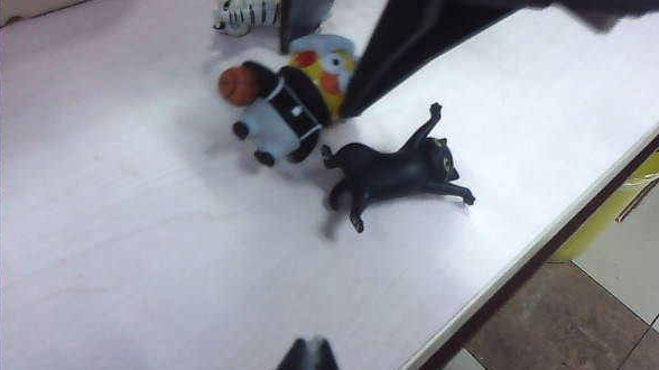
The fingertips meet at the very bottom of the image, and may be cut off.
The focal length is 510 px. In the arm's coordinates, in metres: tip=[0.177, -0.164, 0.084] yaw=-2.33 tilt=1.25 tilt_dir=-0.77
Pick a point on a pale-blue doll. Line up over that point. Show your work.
Pale-blue doll: pixel (289, 102)
Spot straight below the gripper: below the picture
Gap right in the picture ~ -0.019 m
Gap up in the picture ~ 0.112 m
Picture right, in the arm's axes = (cos(yaw), sin(yaw)) = (cos(-2.33), sin(-2.33)) = (-0.688, -0.725)
Picture up, in the arm's axes = (-sin(yaw), cos(yaw)) = (0.725, -0.688)
Move = gap right * picture right + gap up * picture up = -0.019 * (-0.688, -0.725) + 0.112 * (0.725, -0.688) = (0.094, -0.063) m
New position = tip + move = (0.177, -0.164) + (0.094, -0.063) = (0.271, -0.227) m
Distance to move = sqrt(0.094**2 + (-0.063)**2) = 0.113 m
Already lined up (within 0.02 m)? 0.113 >= 0.02, so no
